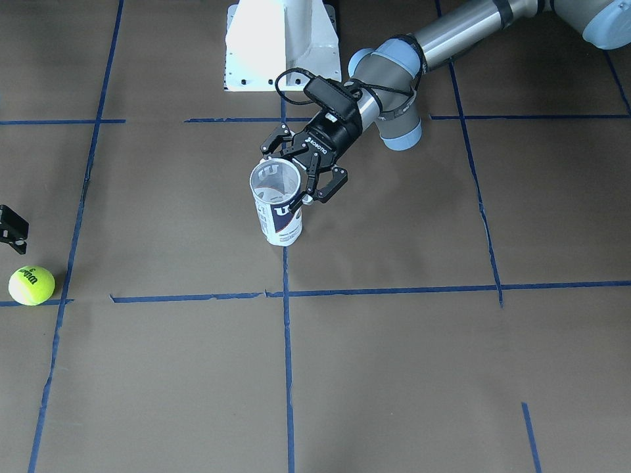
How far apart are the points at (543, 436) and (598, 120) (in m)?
0.713
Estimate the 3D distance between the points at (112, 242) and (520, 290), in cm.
77.7
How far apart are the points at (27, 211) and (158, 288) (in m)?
0.311
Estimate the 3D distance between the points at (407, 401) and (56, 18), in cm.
115.6
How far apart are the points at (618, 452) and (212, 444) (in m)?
0.667
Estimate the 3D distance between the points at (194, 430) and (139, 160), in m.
0.538
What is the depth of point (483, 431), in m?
0.751
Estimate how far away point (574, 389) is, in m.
0.785
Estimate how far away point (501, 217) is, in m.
0.921
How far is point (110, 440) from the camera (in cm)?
72.2
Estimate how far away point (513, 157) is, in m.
0.980
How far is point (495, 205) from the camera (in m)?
0.928
